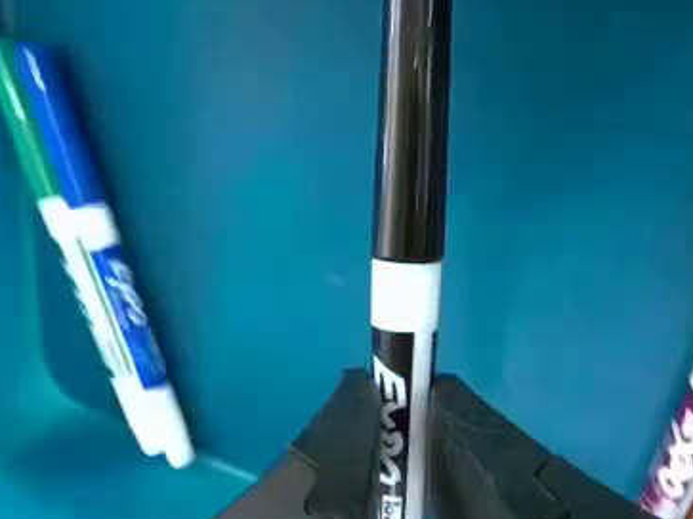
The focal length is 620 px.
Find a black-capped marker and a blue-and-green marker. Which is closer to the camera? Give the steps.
Black-capped marker: pixel (405, 161), depth: about 9.1 cm
Blue-and-green marker: pixel (92, 264), depth: about 18.1 cm
Comparison: 9.1 < 18.1
Answer: black-capped marker
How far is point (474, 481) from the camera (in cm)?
7.3
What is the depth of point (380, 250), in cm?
9.4
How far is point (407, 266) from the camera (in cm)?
9.3
